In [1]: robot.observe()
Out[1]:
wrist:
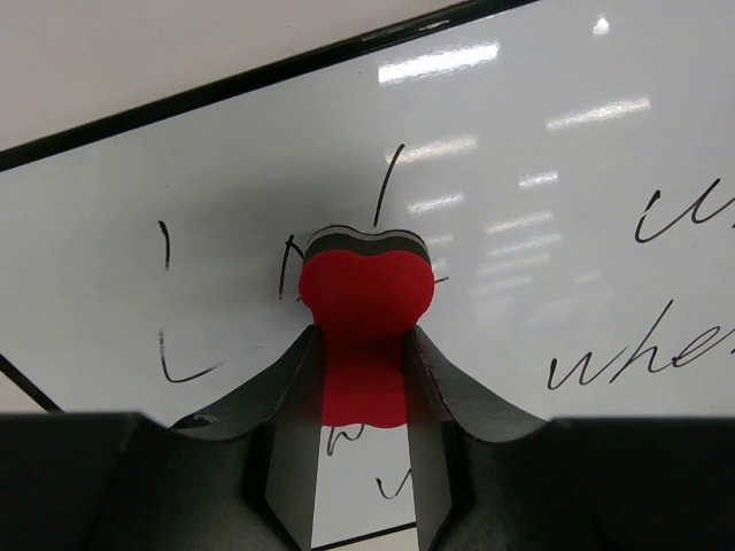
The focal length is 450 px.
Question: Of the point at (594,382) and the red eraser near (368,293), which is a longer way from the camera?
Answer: Probably the point at (594,382).

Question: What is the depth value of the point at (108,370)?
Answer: Somewhere near 185 millimetres.

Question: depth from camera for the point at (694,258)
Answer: Around 197 millimetres.

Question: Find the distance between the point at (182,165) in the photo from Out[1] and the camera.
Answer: Close to 148 millimetres.

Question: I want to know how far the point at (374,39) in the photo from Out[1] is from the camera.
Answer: It's about 139 millimetres away.

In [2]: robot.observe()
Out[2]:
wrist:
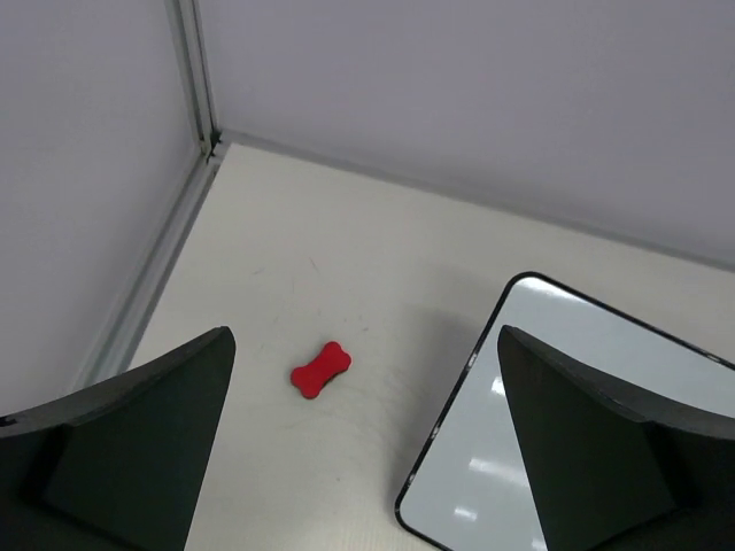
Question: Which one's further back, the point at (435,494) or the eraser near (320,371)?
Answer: The eraser near (320,371) is farther.

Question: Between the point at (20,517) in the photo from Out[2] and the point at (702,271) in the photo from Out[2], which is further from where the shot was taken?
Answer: The point at (702,271) in the photo from Out[2].

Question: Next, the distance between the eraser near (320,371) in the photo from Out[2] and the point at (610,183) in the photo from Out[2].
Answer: I'd say 507 millimetres.

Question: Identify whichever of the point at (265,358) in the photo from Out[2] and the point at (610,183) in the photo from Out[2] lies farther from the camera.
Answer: Looks like the point at (610,183) in the photo from Out[2].

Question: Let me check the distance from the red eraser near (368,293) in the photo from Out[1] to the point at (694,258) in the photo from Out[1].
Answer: Close to 161 millimetres.

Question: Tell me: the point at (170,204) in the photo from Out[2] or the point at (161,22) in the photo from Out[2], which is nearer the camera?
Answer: I'd say the point at (161,22) in the photo from Out[2].

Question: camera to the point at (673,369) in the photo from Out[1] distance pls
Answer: 240 millimetres.

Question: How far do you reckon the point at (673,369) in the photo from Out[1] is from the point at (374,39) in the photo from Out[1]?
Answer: They're about 226 millimetres apart.

